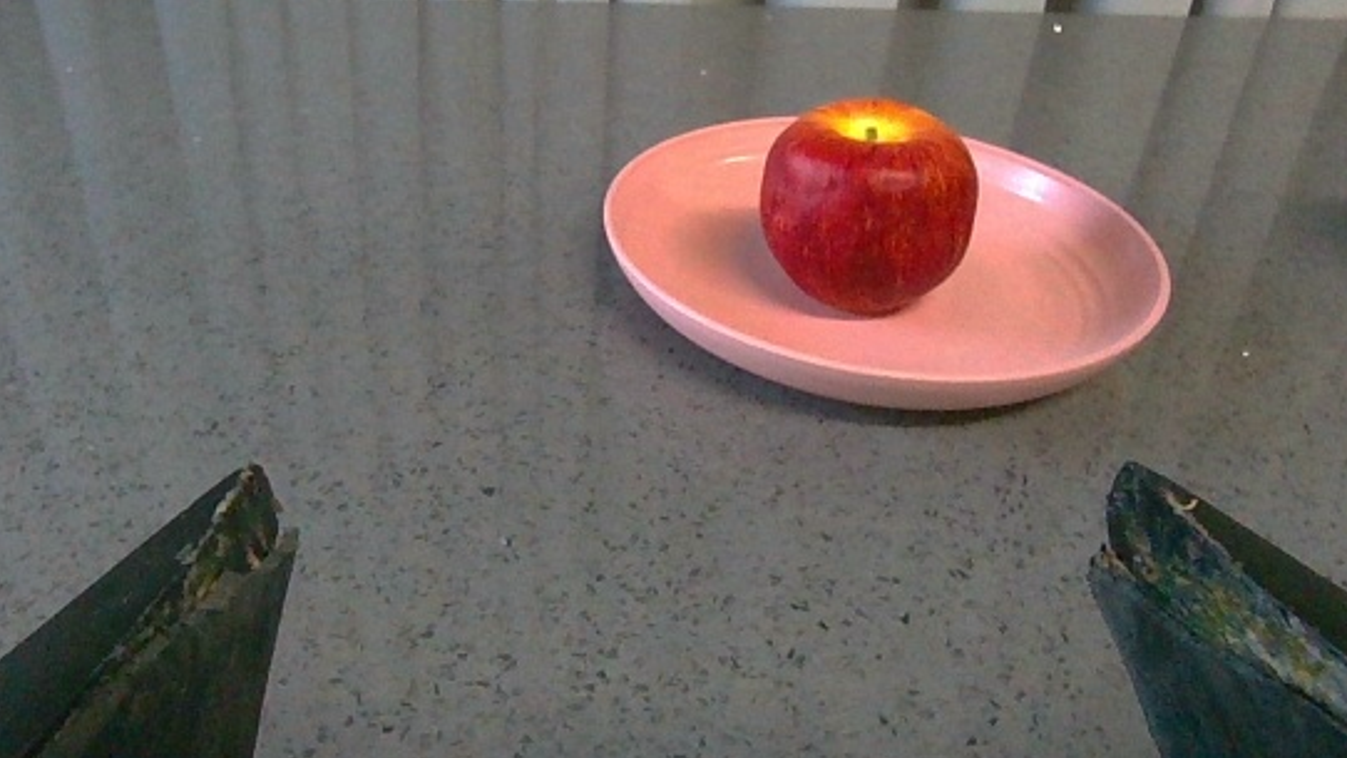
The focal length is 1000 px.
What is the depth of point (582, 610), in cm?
23.6
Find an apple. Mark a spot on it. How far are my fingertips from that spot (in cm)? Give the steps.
Where the fingertips would meet: pixel (672, 479), depth ≈ 10.2 cm
Apple: pixel (871, 180), depth ≈ 30.8 cm
Forward = object depth - fingertip depth = 30.8 - 10.2 = 20.6 cm
Right of the fingertips ≈ 8.0 cm
Down from the fingertips ≈ -4.9 cm
Total distance = √(forward² + right² + down²) = √(20.6² + 8.0² + (-4.9)²) = 22.6 cm
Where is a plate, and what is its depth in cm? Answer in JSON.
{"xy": [1059, 287], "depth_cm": 35.7}
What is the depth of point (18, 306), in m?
0.351
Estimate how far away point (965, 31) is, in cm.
68.7
